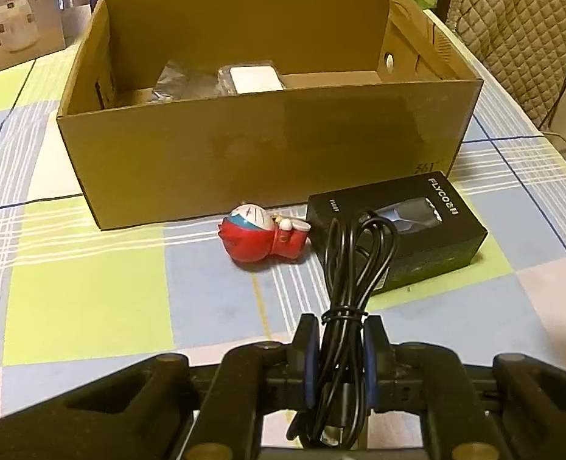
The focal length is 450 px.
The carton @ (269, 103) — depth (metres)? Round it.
0.31 metres
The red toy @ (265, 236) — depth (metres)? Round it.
0.34 metres
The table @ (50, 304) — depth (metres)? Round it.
0.34 metres
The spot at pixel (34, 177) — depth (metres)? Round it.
0.42 metres
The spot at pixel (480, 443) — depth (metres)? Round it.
0.06 metres
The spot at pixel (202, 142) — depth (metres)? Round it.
0.33 metres
